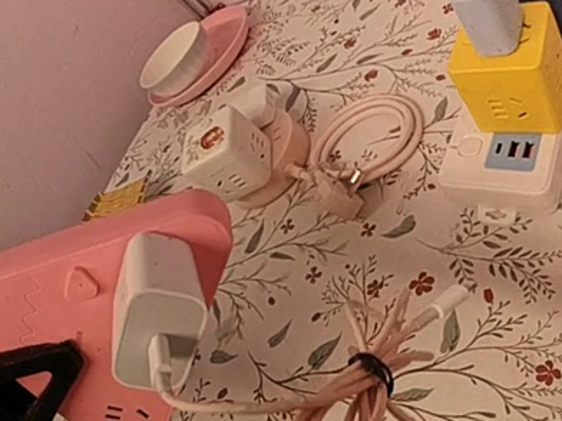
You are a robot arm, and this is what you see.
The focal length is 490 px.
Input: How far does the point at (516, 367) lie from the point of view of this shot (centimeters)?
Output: Estimated at 24.2 cm.
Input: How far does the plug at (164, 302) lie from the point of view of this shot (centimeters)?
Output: Estimated at 14.9 cm.
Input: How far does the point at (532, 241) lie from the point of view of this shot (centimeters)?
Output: Estimated at 27.5 cm.
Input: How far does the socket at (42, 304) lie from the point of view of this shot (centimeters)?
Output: Estimated at 18.8 cm.
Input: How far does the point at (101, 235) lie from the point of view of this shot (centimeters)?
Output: Estimated at 18.8 cm.
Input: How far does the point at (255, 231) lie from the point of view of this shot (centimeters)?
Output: Estimated at 44.5 cm.
